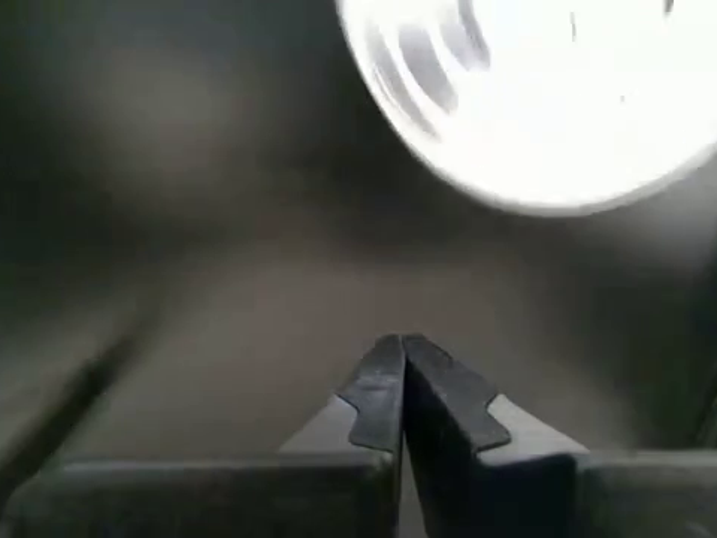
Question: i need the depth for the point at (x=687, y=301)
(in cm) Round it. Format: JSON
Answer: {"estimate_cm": 15}

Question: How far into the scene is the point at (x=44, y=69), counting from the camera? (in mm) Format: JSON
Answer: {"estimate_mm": 125}

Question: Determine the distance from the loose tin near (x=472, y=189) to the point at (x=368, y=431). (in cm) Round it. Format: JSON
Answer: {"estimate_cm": 9}

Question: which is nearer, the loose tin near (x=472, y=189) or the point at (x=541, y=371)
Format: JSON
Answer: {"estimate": "loose tin near (x=472, y=189)"}

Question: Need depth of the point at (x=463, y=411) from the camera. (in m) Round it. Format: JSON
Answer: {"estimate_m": 0.07}

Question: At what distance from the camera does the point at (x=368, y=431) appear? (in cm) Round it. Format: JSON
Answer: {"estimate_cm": 6}

